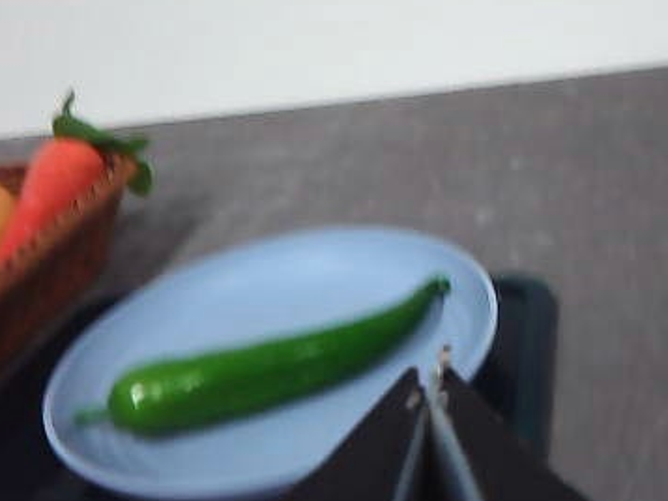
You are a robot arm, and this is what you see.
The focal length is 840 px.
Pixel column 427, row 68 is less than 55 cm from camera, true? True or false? False
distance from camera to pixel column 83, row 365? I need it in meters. 0.416 m
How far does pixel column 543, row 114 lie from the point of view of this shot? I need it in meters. 0.653 m
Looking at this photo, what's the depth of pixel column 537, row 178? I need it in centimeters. 54.6 cm
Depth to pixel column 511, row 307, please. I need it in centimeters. 41.4 cm
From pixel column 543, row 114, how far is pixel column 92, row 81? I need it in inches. 17.5 in
